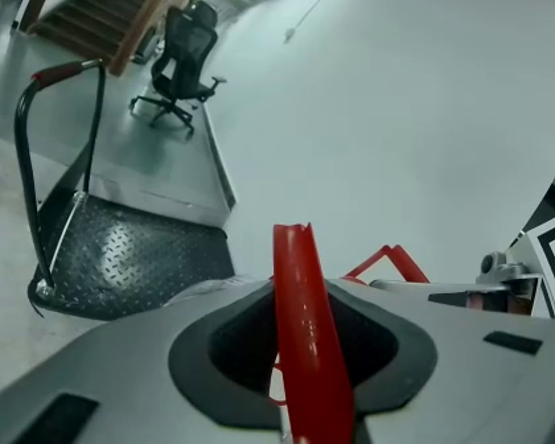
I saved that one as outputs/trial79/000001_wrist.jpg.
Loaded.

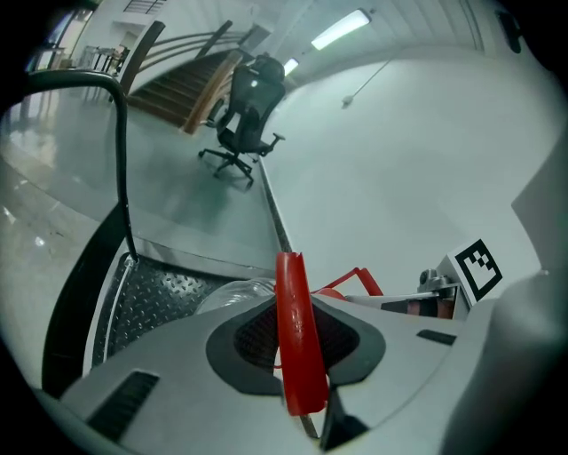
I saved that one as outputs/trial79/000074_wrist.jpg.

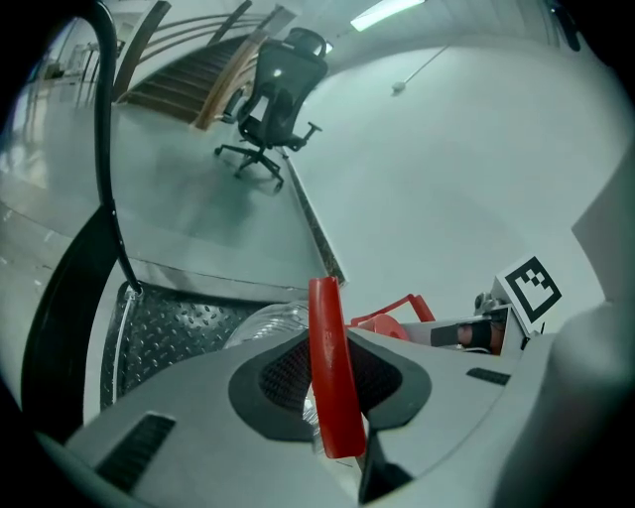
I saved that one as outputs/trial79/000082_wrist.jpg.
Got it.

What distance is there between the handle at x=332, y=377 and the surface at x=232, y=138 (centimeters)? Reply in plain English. The handle at x=332, y=377 and the surface at x=232, y=138 are 235.6 cm apart.
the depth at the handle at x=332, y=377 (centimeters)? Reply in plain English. From the viewpoint of this photo, the handle at x=332, y=377 is 7.4 cm away.
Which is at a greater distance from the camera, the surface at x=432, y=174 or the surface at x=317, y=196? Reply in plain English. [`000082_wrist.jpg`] Seen from the camera, of the surface at x=432, y=174 and the surface at x=317, y=196 the further one is the surface at x=317, y=196.
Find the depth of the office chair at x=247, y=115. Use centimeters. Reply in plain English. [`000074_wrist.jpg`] As far as I can tell, the office chair at x=247, y=115 is 87.6 cm from the camera.
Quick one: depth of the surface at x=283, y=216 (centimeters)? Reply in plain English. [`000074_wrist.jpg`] The estimated depth of the surface at x=283, y=216 from the camera is 114.9 cm.
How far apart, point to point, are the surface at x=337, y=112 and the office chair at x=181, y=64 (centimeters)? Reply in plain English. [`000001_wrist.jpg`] The surface at x=337, y=112 and the office chair at x=181, y=64 sit about 132.1 cm from each other.
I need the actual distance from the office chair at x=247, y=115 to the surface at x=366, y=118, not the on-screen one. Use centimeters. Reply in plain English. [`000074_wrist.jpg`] A string stretched from the office chair at x=247, y=115 to the surface at x=366, y=118 would measure 93.1 cm.
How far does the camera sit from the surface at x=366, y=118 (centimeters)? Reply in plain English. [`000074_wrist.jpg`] The surface at x=366, y=118 sits 75.2 cm from the camera.
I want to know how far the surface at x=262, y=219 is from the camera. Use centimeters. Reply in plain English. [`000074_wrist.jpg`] The image puts the surface at x=262, y=219 at a depth of 112.4 cm.
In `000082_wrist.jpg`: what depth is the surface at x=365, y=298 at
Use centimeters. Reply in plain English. The image puts the surface at x=365, y=298 at a depth of 67.7 cm.
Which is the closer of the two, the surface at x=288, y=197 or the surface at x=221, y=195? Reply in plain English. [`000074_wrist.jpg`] Of the surface at x=288, y=197 and the surface at x=221, y=195, the lower depth value goes to the surface at x=221, y=195.
